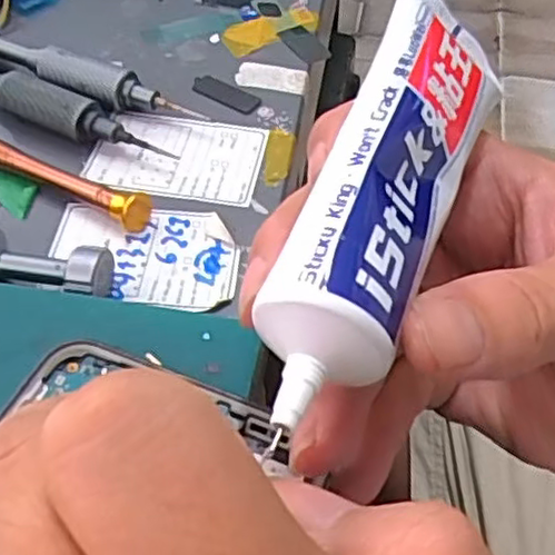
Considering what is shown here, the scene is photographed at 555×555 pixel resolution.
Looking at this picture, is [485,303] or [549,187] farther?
[549,187]

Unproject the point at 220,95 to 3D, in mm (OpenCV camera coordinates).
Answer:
(-22, -72, 288)

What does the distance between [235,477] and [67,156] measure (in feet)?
0.643

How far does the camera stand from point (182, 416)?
0.105 metres

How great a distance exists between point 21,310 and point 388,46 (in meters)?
0.120

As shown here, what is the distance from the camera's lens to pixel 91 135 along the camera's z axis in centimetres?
26.7

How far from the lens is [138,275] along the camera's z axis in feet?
0.776

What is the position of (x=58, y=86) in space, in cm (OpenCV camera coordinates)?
(-7.9, -7.0, 27.3)

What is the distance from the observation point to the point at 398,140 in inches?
6.36

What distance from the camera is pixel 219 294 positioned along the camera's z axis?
0.762 feet

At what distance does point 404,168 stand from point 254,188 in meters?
0.103

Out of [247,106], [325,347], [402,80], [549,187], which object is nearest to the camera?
[325,347]

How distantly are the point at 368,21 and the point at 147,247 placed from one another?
142.9 centimetres

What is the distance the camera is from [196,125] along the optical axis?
27.6 centimetres

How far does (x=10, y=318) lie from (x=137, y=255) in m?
0.048

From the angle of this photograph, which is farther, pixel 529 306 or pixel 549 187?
pixel 549 187

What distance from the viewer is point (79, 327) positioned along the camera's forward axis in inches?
8.02

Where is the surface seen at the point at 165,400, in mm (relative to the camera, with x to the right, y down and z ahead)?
(-15, 17, 106)

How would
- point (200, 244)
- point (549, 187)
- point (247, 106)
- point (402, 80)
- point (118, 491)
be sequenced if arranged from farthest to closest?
point (247, 106), point (200, 244), point (549, 187), point (402, 80), point (118, 491)

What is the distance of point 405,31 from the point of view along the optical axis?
0.608ft

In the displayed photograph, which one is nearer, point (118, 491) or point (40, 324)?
point (118, 491)

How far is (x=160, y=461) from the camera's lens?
10.0cm
